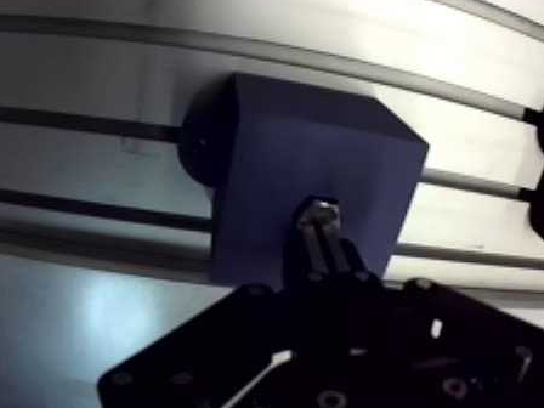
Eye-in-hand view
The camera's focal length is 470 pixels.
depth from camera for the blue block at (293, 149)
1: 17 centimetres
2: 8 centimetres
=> 1: 17 centimetres
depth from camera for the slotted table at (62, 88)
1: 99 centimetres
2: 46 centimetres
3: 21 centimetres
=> 3: 21 centimetres
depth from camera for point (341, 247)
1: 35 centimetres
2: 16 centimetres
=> 2: 16 centimetres
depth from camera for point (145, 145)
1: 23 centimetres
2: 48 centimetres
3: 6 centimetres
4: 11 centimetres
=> 1: 23 centimetres
